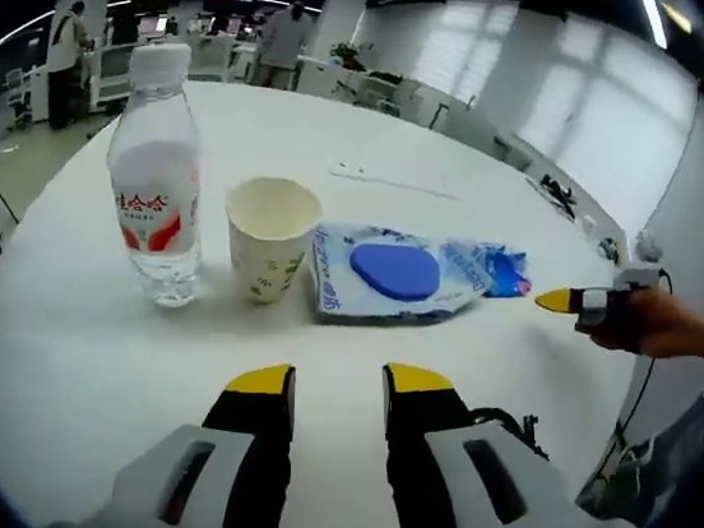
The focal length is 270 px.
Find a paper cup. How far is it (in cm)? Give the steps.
Pixel: (274, 212)
Endpoints: (273, 179), (273, 301)
Size in pixels = 301 − 179 = 122 px
Real size ≈ 9.8 cm
Depth = focal length × real size ÷ size in pixels = 270 × 9.8 ÷ 122 = 21.7 cm
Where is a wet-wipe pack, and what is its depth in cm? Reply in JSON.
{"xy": [376, 274], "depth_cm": 26.6}
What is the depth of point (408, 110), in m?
2.785
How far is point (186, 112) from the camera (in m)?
0.114
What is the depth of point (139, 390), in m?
0.129
